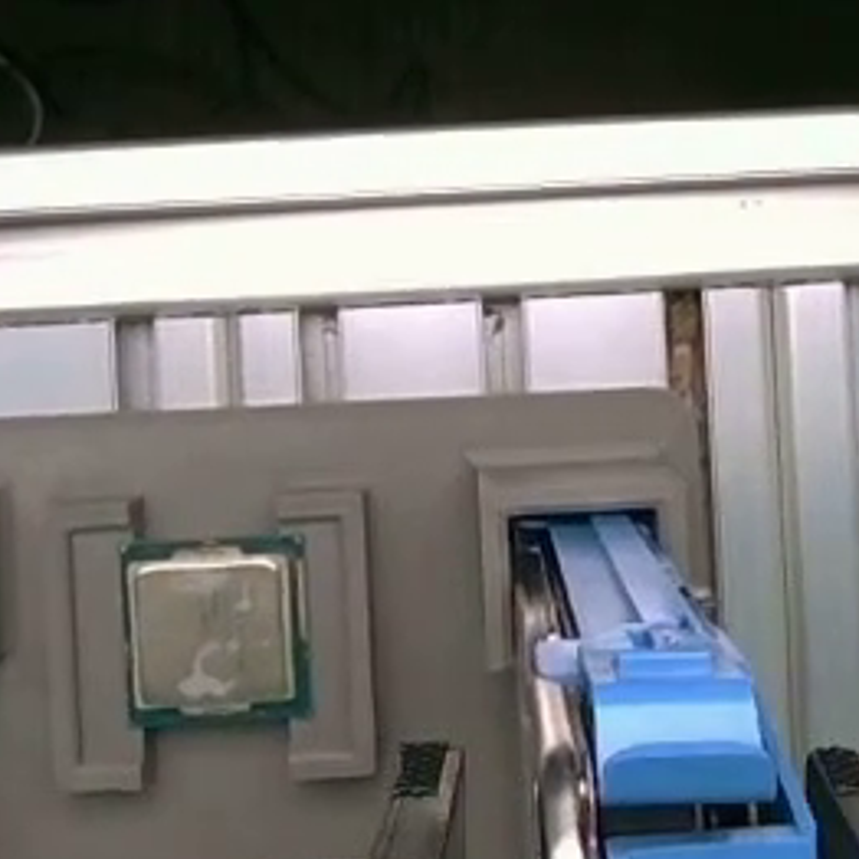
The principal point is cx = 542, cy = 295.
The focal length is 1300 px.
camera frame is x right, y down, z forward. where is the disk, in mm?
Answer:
(14, 47, 131)
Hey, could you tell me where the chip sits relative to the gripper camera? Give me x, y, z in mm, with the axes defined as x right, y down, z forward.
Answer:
(-66, 68, 261)
